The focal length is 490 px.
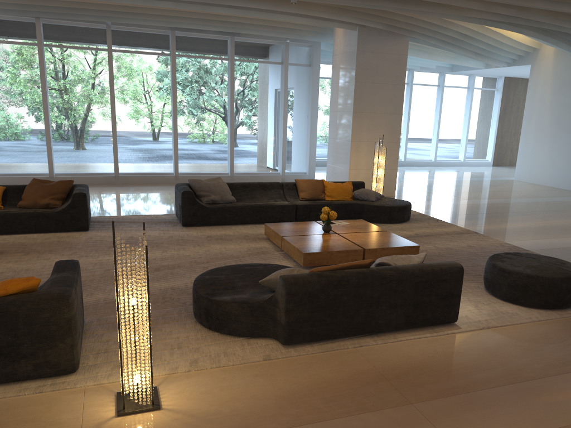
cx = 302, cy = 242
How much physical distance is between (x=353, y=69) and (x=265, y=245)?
218 inches

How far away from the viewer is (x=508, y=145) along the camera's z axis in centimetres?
2027

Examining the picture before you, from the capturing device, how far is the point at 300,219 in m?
8.38

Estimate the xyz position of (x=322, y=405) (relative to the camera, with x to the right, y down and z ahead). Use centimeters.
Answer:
(13, 105, 318)

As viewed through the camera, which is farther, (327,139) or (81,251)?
(327,139)

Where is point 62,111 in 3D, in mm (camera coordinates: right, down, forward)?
(-5383, -2949, 11096)

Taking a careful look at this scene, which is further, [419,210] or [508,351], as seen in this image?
[419,210]

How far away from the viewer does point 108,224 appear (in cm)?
770

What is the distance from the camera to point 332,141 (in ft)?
38.7

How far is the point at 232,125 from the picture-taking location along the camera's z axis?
1229 cm

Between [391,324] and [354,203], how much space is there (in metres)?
4.69

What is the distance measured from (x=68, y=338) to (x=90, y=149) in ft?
30.5

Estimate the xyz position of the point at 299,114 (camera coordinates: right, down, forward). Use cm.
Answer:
(-9, -338, 1305)

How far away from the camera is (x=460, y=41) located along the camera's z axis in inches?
484

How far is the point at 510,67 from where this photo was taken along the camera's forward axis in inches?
626

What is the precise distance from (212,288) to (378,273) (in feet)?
4.68

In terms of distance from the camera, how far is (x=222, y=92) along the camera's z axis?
12.2 m

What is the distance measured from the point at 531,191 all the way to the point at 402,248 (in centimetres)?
870

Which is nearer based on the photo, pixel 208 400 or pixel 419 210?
pixel 208 400

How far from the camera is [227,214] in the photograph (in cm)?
787

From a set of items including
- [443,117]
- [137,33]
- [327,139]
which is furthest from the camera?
[443,117]

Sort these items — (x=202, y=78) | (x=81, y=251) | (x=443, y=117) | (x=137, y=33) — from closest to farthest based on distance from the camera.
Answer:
1. (x=81, y=251)
2. (x=137, y=33)
3. (x=202, y=78)
4. (x=443, y=117)

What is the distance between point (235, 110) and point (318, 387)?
33.4 ft
